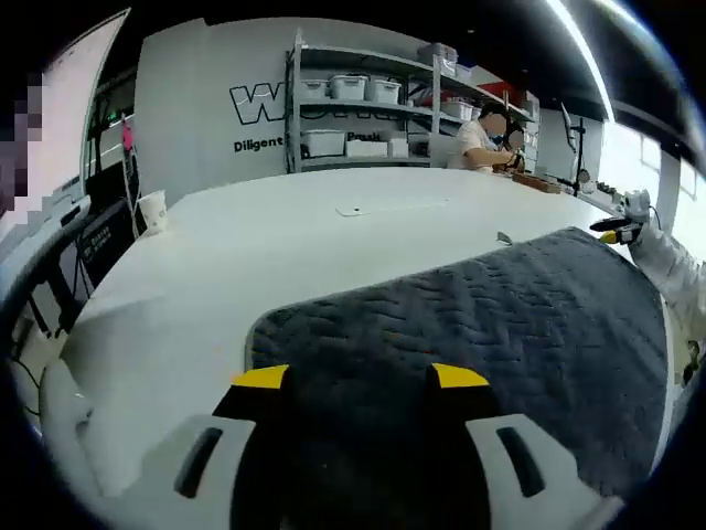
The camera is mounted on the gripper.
Input: Where along the depth axis is the spot at pixel <452, 253>, counting from the camera (m)?
Output: 0.284 m.
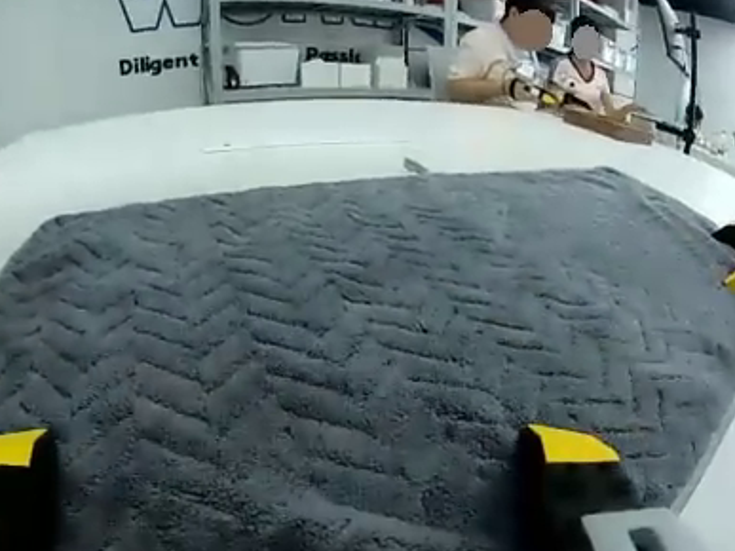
Input: Where along the depth axis is the spot at pixel <443, 282>, counting from the camera (m)?
Output: 0.209 m.
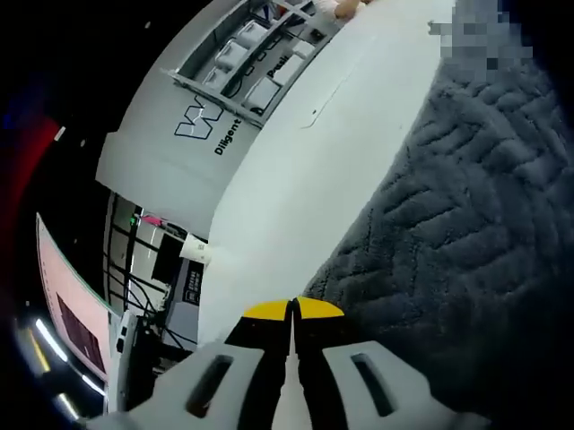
Input: Where along the depth axis is the spot at pixel <146, 178>, counting from the camera (m)?
Output: 1.992 m.
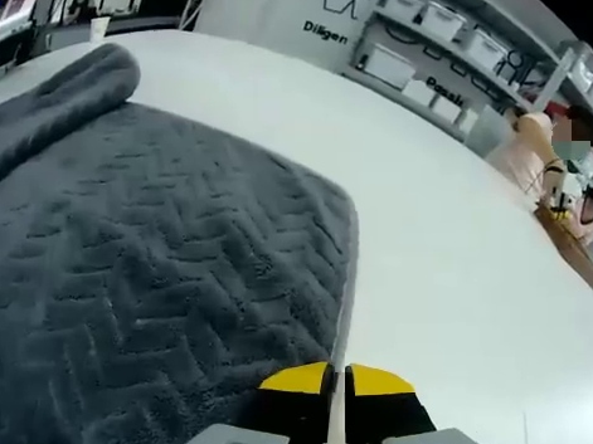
Input: Where along the depth axis is the spot at pixel <343, 365>, counting from the camera (m)?
Output: 0.114 m.
